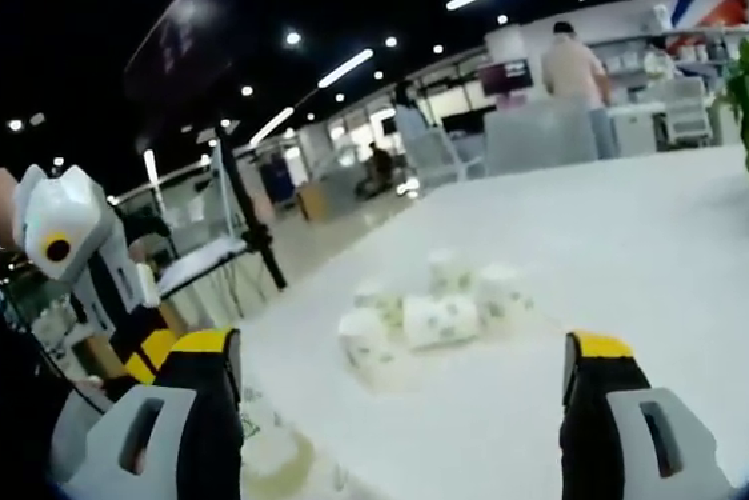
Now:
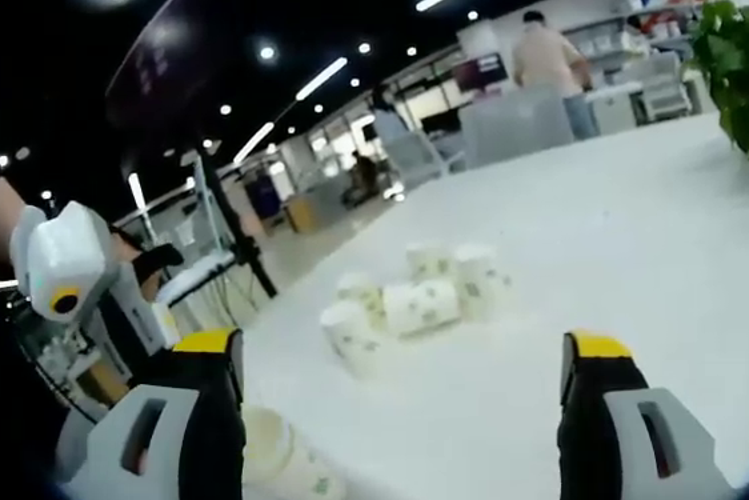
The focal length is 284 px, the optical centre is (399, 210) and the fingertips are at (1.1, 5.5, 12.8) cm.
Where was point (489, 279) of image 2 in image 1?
[513, 301]
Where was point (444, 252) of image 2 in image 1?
[466, 267]
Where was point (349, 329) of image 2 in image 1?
[367, 341]
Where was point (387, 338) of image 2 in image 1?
[401, 350]
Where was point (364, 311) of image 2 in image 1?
[381, 321]
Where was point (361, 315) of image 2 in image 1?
[379, 326]
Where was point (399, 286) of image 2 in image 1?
[419, 298]
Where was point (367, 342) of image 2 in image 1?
[383, 354]
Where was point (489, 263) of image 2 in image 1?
[514, 285]
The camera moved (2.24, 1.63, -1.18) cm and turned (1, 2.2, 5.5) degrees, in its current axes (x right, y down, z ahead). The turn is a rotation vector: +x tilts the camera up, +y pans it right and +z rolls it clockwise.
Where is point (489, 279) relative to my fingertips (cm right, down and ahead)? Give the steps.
In image 1: (513, 301)
Lens distortion: too large to triangulate
Depth by eye: about 28.5 cm
Right of the camera: about 9.5 cm
Down from the camera: about 7.3 cm
Offset = (right, down, depth) - fingertips = (9.5, 7.3, 28.5) - (1.1, 5.5, 12.8) = (8.4, 1.8, 15.7) cm
Between the fingers? no
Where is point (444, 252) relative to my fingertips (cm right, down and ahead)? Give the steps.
In image 1: (466, 267)
Lens distortion: too large to triangulate
Depth by eye: about 38.1 cm
Right of the camera: about 6.1 cm
Down from the camera: about 5.8 cm
Offset = (right, down, depth) - fingertips = (6.1, 5.8, 38.1) - (1.1, 5.5, 12.8) = (5.0, 0.3, 25.3) cm
Between the fingers? no
